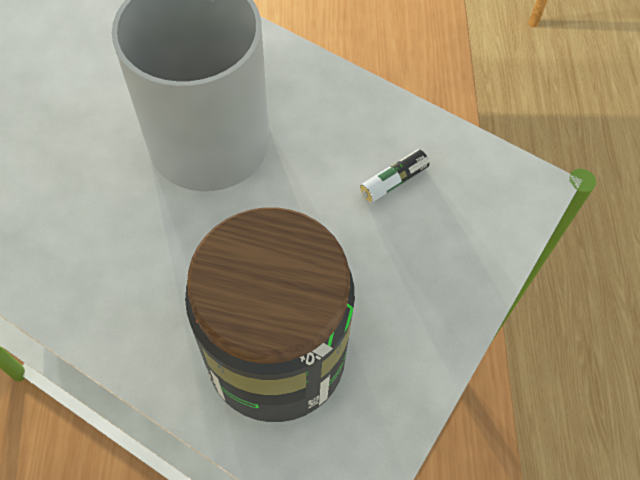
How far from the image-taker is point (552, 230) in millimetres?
501

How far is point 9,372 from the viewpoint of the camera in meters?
0.90

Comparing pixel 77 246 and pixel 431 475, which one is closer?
pixel 77 246

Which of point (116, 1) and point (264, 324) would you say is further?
point (116, 1)

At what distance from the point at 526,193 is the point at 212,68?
0.769 feet

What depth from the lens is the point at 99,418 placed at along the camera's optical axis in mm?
902

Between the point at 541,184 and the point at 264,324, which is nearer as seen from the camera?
the point at 264,324

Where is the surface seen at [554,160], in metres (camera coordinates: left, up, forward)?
(-0.576, 0.195, 1.833)

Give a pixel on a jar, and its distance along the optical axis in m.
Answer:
[271,312], 0.344 m

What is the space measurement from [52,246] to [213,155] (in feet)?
0.40

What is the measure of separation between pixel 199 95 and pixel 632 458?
54.85 inches

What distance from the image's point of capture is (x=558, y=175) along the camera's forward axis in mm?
522

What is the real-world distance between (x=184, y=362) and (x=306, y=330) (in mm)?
141

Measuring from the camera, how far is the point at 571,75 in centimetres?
195.7

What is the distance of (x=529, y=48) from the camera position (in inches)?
78.60

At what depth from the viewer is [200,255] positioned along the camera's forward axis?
14.04 inches

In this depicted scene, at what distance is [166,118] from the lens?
0.44 m

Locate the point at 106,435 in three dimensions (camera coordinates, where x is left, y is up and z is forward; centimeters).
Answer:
(25.6, -23.5, 89.6)
